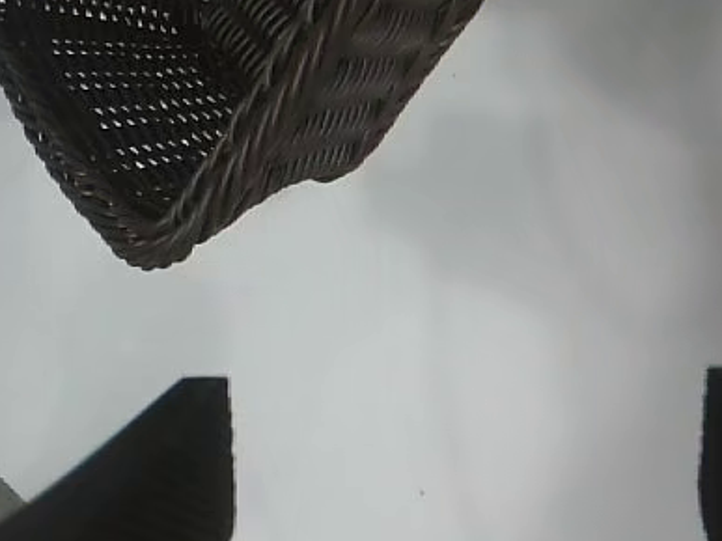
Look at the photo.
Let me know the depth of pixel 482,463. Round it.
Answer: The depth is 33 cm.
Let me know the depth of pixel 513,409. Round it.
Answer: The depth is 32 cm.
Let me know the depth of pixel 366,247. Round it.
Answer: The depth is 37 cm.
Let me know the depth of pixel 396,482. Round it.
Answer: The depth is 35 cm.
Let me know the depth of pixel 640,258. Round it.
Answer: The depth is 30 cm.
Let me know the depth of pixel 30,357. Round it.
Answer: The depth is 50 cm.
